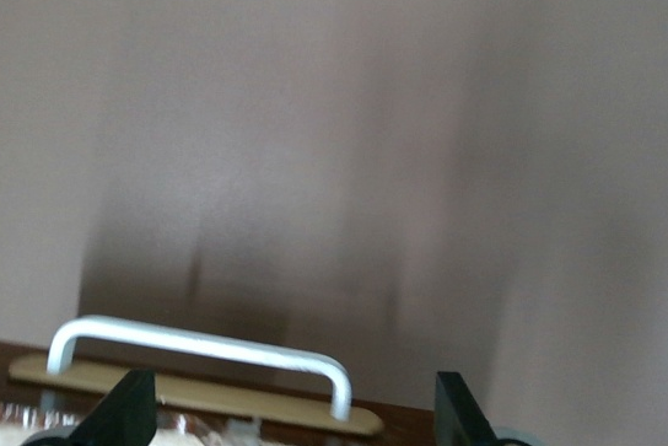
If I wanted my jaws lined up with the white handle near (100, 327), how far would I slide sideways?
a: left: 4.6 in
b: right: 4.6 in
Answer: a: left: 4.6 in
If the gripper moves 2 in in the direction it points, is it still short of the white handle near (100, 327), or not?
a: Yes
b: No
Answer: a: Yes
